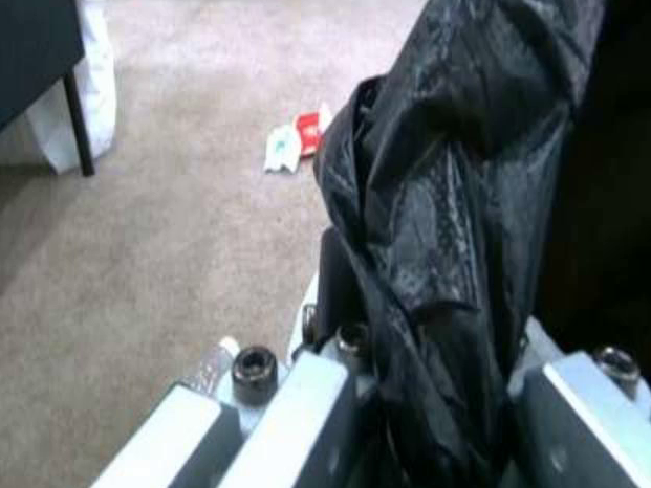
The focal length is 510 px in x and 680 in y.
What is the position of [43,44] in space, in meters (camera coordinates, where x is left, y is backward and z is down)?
(0.511, -0.938, -0.274)

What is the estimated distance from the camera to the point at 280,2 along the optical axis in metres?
2.122

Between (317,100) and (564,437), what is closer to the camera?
(564,437)

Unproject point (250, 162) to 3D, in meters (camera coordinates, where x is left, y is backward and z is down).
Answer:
(0.169, -1.176, -0.142)

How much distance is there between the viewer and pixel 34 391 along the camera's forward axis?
739 millimetres

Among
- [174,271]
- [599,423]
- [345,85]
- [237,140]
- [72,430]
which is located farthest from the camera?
[345,85]

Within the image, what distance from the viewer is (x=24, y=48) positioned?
89.0cm

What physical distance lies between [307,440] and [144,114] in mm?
1393

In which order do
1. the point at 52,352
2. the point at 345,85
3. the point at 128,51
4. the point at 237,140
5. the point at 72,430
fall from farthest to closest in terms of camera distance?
the point at 128,51 → the point at 345,85 → the point at 237,140 → the point at 52,352 → the point at 72,430

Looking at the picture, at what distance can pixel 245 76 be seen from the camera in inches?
60.72

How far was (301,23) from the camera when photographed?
191.5cm

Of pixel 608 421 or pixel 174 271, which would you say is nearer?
pixel 608 421

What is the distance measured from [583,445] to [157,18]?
2.095 metres

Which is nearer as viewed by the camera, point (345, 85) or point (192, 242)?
point (192, 242)

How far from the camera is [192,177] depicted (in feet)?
3.722

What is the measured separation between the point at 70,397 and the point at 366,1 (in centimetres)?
176.6

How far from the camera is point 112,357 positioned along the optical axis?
0.783m

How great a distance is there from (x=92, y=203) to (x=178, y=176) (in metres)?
0.178

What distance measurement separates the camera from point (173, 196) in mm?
1082

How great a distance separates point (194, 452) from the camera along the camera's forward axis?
76 millimetres

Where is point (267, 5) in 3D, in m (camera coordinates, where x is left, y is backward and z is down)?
(0.230, -2.070, -0.734)

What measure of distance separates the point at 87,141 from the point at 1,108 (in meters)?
0.281

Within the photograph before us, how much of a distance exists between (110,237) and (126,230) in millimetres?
30
